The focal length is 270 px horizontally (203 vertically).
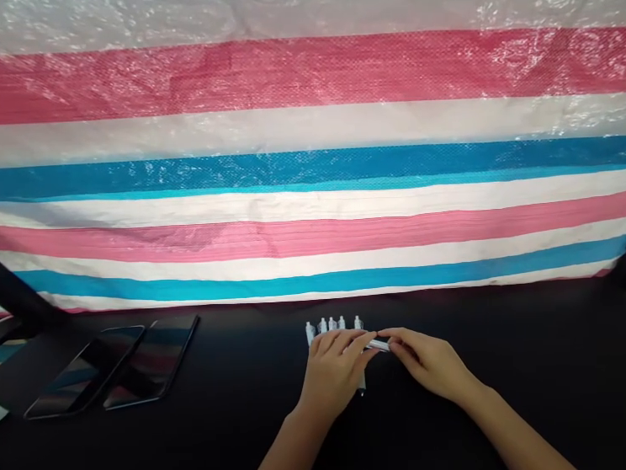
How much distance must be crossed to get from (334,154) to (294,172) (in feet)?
0.177

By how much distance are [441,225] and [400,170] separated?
0.135 meters

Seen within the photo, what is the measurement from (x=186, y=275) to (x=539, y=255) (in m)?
0.589

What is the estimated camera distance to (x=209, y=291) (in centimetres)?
51.2

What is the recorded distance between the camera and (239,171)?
31.4cm

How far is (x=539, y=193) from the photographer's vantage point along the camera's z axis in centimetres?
31.2

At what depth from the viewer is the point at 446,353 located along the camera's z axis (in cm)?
33.5

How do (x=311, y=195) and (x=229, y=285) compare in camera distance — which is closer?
(x=311, y=195)

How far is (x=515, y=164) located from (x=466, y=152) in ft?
0.228

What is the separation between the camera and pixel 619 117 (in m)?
0.219

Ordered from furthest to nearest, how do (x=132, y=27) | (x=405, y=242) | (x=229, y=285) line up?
(x=229, y=285) > (x=405, y=242) > (x=132, y=27)

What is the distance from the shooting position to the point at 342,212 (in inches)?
13.88

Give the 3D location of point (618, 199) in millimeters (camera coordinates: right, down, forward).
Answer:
(490, -71, 342)

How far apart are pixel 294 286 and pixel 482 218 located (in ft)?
1.113

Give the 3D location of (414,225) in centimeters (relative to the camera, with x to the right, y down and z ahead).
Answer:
(14.4, -1.7, 35.8)

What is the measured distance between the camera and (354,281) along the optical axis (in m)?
0.460

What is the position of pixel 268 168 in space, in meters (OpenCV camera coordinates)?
(-0.049, -0.101, 0.304)

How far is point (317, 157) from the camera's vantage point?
0.290m

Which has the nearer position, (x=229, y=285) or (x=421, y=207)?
(x=421, y=207)

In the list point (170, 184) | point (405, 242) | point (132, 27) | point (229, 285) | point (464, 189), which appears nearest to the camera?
point (132, 27)

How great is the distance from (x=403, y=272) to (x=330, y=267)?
121 millimetres

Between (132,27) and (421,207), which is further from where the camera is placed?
(421,207)

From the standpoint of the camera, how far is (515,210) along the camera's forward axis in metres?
0.342
